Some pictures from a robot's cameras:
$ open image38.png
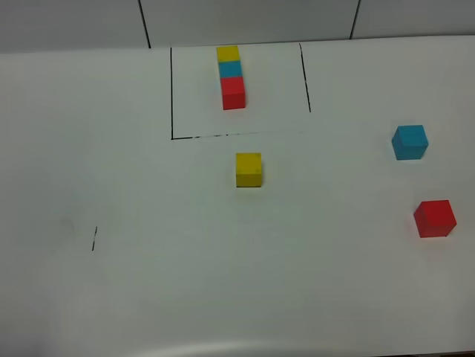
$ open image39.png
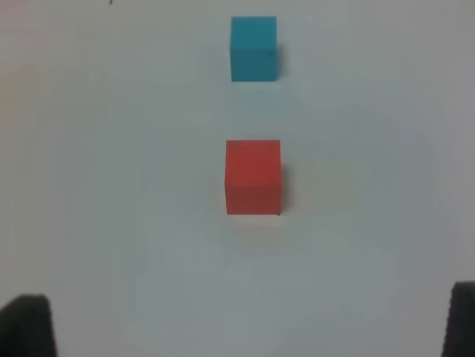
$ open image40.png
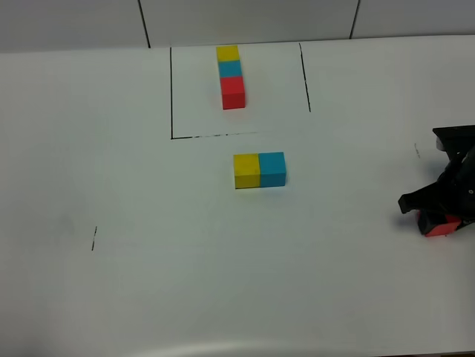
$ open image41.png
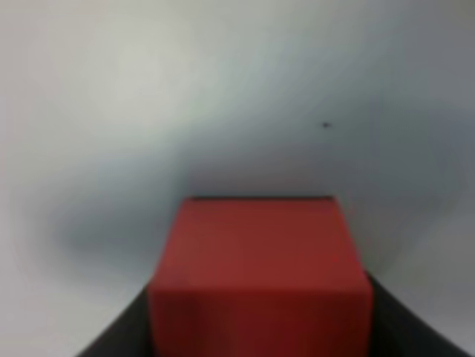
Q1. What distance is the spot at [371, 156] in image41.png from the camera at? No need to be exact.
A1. 11 cm

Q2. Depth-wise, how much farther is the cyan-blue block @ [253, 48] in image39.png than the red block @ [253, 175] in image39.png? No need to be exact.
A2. 8 cm

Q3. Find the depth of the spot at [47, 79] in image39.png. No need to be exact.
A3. 47 cm

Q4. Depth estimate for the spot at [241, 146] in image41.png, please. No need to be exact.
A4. 12 cm

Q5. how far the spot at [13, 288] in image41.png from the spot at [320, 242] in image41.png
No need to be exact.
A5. 9 cm

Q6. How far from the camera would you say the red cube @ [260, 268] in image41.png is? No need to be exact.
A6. 10 cm

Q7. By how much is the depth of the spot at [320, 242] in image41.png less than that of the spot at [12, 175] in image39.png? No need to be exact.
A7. 30 cm

